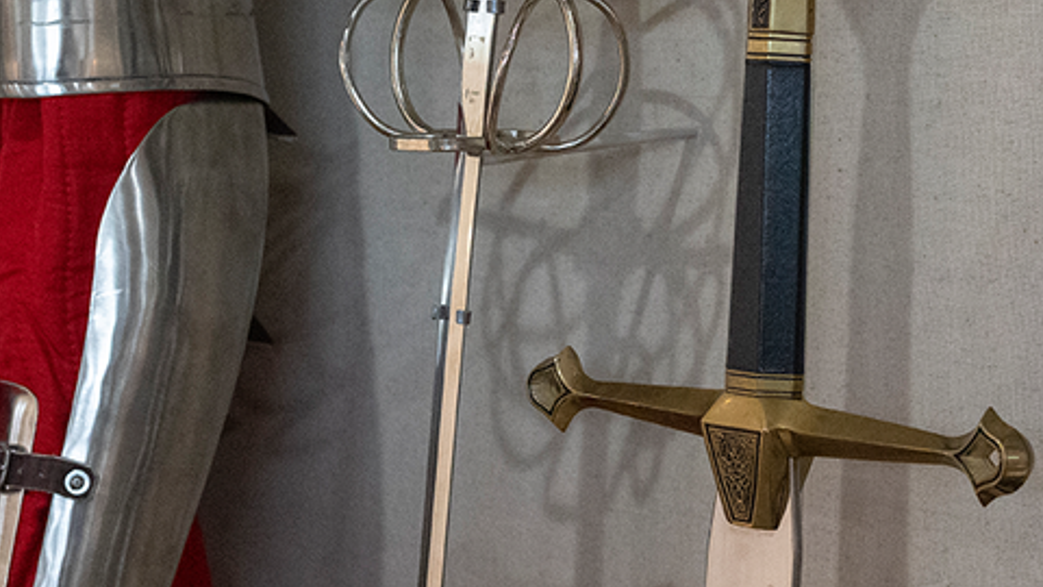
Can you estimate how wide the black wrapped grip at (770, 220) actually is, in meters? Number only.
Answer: 0.030
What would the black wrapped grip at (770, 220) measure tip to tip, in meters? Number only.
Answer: 0.136
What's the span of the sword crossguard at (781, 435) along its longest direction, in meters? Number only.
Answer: 0.214
